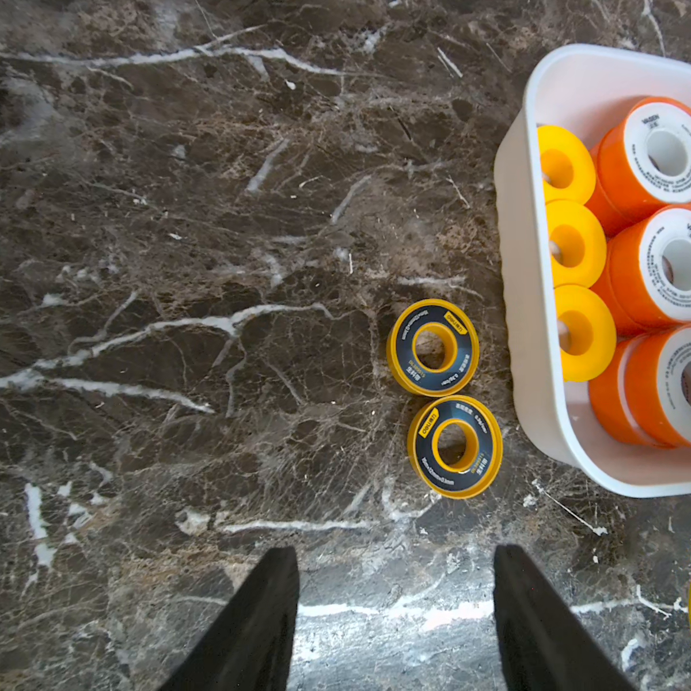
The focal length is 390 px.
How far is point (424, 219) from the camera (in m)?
0.26
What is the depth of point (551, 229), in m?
0.25
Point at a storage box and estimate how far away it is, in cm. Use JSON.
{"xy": [519, 360], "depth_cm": 23.9}
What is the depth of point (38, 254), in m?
0.21
